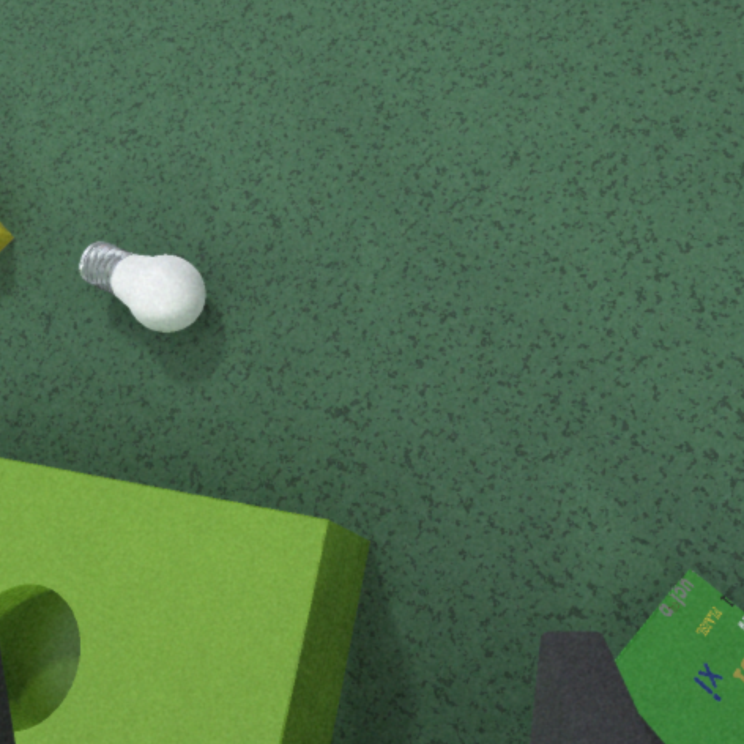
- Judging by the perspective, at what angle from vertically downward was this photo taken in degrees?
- 23°
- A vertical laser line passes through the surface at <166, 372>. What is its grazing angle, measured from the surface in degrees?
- 90°
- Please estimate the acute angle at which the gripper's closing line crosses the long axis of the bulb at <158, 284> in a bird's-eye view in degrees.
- 28°
